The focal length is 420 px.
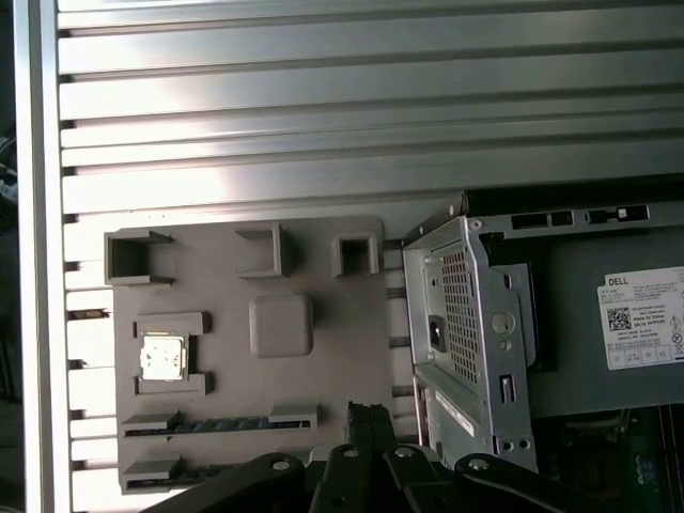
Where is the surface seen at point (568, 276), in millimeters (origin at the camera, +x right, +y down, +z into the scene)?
(102, 6, 189)

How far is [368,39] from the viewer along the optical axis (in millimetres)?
359

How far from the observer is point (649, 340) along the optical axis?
7.41 inches

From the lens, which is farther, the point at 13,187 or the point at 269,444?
the point at 13,187

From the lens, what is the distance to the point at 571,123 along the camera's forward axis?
0.36 meters

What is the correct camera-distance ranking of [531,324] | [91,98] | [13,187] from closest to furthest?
[531,324]
[91,98]
[13,187]

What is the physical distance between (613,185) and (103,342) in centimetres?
36.4

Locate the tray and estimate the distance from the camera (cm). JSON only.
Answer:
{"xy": [343, 343], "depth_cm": 33.8}

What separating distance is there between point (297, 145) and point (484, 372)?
9.79 inches

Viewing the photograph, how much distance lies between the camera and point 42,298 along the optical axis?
34.1 cm

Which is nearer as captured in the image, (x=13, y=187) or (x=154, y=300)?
(x=154, y=300)

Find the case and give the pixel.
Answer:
[470,320]

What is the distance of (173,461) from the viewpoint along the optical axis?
32.4 cm

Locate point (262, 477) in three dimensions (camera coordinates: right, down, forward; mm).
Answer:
(-19, 50, 98)

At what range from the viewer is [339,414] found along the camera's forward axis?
0.33m

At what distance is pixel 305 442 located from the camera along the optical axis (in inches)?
13.07

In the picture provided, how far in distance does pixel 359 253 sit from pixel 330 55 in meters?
0.17

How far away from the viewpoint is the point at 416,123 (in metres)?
0.36

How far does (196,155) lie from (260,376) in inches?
7.46
